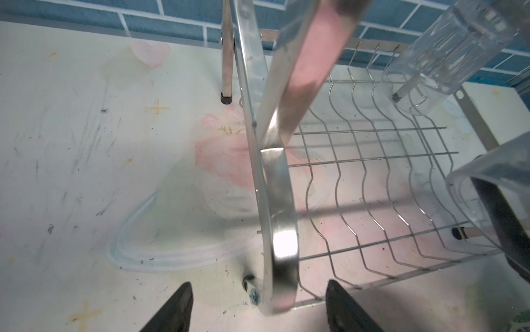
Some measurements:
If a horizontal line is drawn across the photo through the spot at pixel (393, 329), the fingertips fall above it.
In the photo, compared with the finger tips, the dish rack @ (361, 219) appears higher.
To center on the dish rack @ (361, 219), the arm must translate right.
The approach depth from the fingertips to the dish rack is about 5 inches.
